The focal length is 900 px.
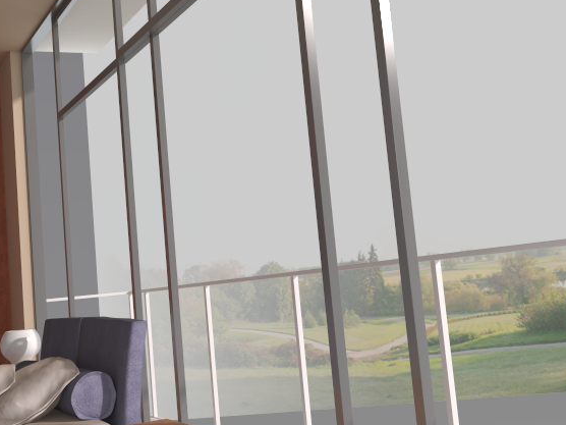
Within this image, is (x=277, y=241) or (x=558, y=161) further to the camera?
(x=277, y=241)

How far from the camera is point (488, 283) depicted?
75.5ft

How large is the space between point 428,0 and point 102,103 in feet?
31.5

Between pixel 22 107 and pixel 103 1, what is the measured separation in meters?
1.50

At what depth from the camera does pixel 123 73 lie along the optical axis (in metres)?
5.12

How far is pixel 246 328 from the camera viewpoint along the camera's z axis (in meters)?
24.4

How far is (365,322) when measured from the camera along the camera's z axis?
23699 mm

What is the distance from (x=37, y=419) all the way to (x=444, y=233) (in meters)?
20.2

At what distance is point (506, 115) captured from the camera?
75.9 feet

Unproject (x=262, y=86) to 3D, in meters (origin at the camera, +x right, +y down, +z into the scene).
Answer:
(-0.57, -3.47, 24.70)

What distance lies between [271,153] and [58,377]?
20887 millimetres

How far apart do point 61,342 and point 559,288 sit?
19.7m

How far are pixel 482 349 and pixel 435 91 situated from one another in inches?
266

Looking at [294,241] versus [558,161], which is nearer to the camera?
[558,161]

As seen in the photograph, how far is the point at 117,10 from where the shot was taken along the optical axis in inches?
202

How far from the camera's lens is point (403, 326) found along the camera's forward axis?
2347cm

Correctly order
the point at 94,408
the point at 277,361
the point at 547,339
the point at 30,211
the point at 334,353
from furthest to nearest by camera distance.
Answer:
1. the point at 277,361
2. the point at 547,339
3. the point at 30,211
4. the point at 94,408
5. the point at 334,353

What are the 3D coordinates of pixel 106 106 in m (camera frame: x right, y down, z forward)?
(-5.02, -3.02, 25.75)

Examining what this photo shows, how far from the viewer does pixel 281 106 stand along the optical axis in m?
24.5

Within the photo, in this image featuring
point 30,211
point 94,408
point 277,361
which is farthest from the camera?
point 277,361

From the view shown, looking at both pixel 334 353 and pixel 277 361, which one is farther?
pixel 277 361

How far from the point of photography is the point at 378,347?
23587 millimetres

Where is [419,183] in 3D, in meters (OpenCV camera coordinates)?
(3.59, -0.75, 23.54)
